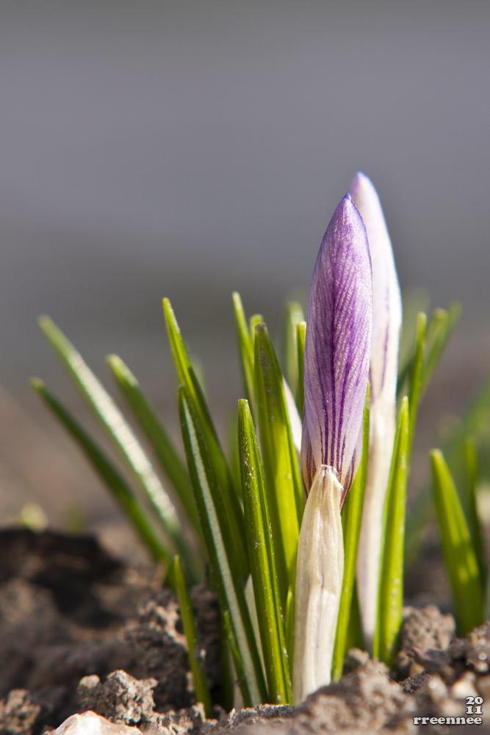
[INFO] the narrow grass-like leaf at 220,553 grip opening: 3 millimetres
[INFO] longest side of the narrow grass-like leaf at 220,553: 45 millimetres
[INFO] dist the narrow grass-like leaf at 220,553 to the purple flower bud at 380,396: 32 millimetres
[INFO] the purple flower bud at 380,396 maximum length: 67 millimetres
